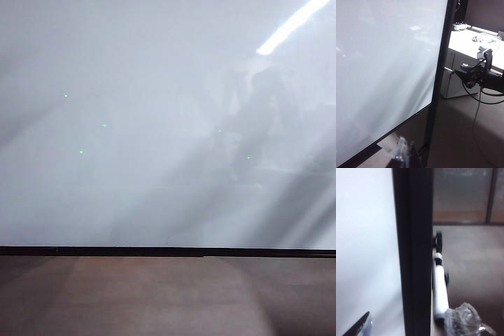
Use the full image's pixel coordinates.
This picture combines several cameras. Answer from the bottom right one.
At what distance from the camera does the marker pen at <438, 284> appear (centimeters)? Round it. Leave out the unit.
18

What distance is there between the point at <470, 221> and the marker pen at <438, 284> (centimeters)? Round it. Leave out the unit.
256

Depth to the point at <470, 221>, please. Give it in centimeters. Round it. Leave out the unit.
255

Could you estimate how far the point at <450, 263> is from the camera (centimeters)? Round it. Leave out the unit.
176

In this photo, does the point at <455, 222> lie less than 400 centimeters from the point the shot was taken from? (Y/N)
Y

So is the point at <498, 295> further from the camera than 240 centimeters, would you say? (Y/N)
N

